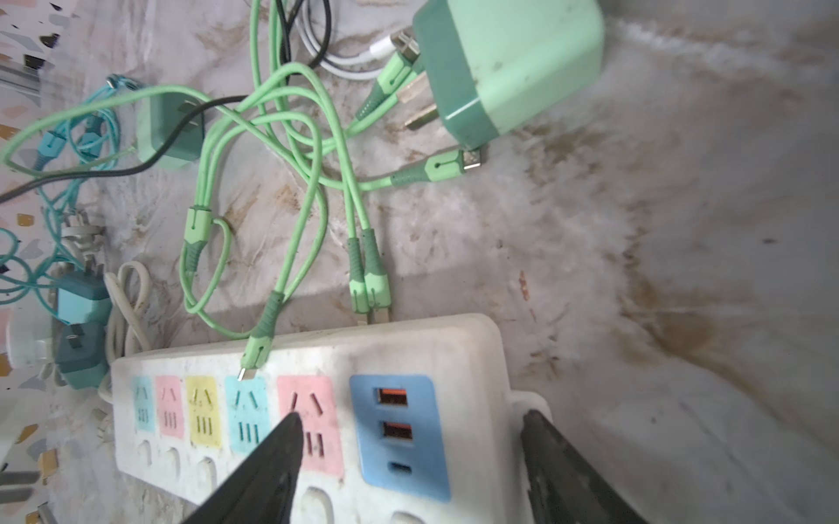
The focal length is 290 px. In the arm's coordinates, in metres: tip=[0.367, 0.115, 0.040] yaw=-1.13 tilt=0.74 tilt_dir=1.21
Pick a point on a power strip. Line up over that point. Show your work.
Power strip: at (400, 395)
Where the gripper would land: (414, 427)
Error right in the picture ≈ -0.003 m
Error up in the picture ≈ 0.010 m
Picture right, in the arm's axes = (cos(yaw), sin(yaw)) = (cos(-1.13), sin(-1.13)) = (0.427, -0.904)
Picture up, in the arm's axes = (-sin(yaw), cos(yaw)) = (0.904, 0.427)
Move = error right * picture right + error up * picture up = -0.003 * (0.427, -0.904) + 0.010 * (0.904, 0.427) = (0.008, 0.007) m
New position = tip + move = (0.367, 0.115) + (0.008, 0.007) = (0.375, 0.122) m
Distance to move = sqrt(0.008^2 + 0.007^2) = 0.011 m
Lined up to begin with (within 0.02 m)? 0.011 < 0.02, so yes
